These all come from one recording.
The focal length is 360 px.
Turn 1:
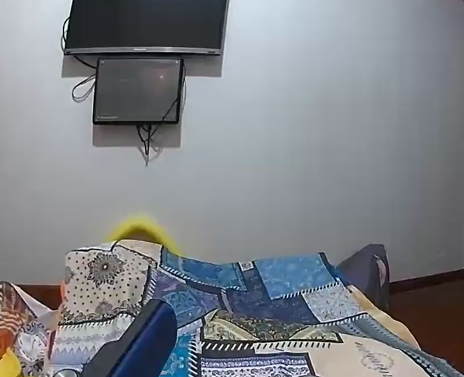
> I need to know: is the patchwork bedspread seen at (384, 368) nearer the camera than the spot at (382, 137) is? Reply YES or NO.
YES
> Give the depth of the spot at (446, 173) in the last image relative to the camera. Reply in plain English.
Looking through the camera, the spot at (446, 173) in the last image is about 6.2 feet away.
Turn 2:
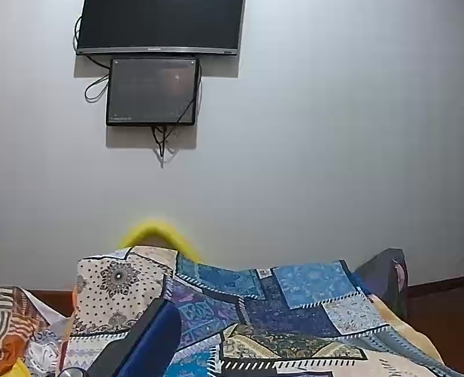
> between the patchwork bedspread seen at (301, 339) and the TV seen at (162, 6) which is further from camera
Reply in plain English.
Of the patchwork bedspread seen at (301, 339) and the TV seen at (162, 6), the more distant from the viewpoint is the TV.
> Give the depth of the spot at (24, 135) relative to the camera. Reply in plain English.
The camera depth at the spot at (24, 135) is 4.8 feet.
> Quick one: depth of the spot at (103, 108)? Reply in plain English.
The range from the camera to the spot at (103, 108) is 4.9 feet.
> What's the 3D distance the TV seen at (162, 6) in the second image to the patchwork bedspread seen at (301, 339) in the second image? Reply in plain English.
In the real scene, the TV seen at (162, 6) in the second image and the patchwork bedspread seen at (301, 339) in the second image are separated by 4.6 feet, point to point.
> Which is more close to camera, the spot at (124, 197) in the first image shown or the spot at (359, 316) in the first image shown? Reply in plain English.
The spot at (124, 197) in the first image shown and the spot at (359, 316) in the first image shown differ in depth, and the closer of them is the spot at (359, 316) in the first image shown.
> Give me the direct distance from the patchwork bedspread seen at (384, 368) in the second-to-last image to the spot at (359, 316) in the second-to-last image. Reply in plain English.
Between the patchwork bedspread seen at (384, 368) in the second-to-last image and the spot at (359, 316) in the second-to-last image, the distance is 1.1 feet.
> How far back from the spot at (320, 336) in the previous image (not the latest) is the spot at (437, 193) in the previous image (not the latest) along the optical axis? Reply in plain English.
The spot at (437, 193) in the previous image (not the latest) is more remote from the camera than the spot at (320, 336) in the previous image (not the latest) by 4.3 feet.
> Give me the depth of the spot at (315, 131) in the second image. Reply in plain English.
The picture puts the spot at (315, 131) in the second image at a depth of 5.4 feet.
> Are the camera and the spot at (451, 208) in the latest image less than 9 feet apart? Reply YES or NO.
YES
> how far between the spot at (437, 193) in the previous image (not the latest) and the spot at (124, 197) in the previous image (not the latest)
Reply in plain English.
The Euclidean distance from the spot at (437, 193) in the previous image (not the latest) to the spot at (124, 197) in the previous image (not the latest) measures 5.7 feet.
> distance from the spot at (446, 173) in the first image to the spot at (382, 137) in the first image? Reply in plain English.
Going straight from the spot at (446, 173) in the first image to the spot at (382, 137) in the first image covers 1.8 feet.
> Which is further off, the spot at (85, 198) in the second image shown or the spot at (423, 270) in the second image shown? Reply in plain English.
Comparing the spot at (85, 198) in the second image shown with the spot at (423, 270) in the second image shown, the object at greater depth is the spot at (423, 270) in the second image shown.
